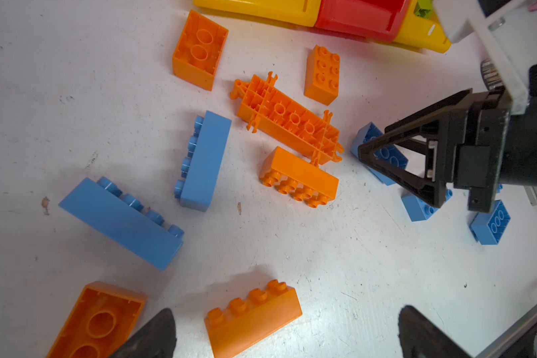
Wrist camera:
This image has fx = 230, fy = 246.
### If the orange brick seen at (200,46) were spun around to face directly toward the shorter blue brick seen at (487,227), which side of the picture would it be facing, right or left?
right

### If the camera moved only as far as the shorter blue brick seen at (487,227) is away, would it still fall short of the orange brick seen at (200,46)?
no

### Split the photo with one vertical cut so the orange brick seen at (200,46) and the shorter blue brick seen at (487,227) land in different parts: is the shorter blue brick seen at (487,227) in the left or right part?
right

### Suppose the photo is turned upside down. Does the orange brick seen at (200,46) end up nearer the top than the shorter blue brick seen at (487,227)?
no

